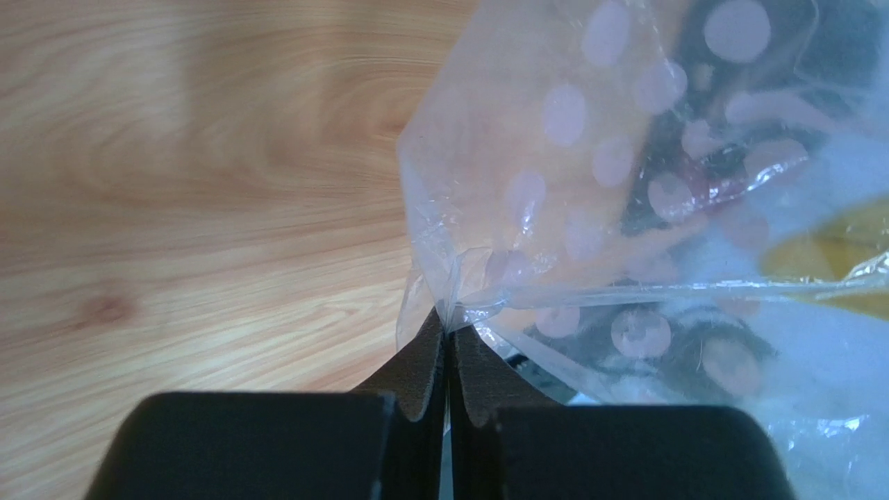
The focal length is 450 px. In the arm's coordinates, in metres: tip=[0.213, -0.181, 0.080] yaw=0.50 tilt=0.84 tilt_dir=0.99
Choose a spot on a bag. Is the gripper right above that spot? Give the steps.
Bag: at (542, 198)
Going straight down, the gripper lands at: (326, 235)
Gap right in the image ≈ 0.131 m
Gap up in the image ≈ -0.013 m (measured in the arm's xy plane; from this camera angle, the point appears above the landing spot)
Image right, in the arm's axes = (cos(yaw), sin(yaw)) = (cos(0.50), sin(0.50)) = (0.878, 0.479)
Image up, in the arm's axes = (-sin(yaw), cos(yaw)) = (-0.479, 0.878)
Move = gap right × image right + gap up × image up = 0.131 × (0.878, 0.479) + (-0.013) × (-0.479, 0.878) = (0.121, 0.051) m
Target = tip + move = (0.213, -0.181) + (0.121, 0.051) = (0.334, -0.130) m
Distance to move = √(0.121² + 0.051²) = 0.131 m
Lined up (within 0.02 m)? 0.131 ≥ 0.02, so no
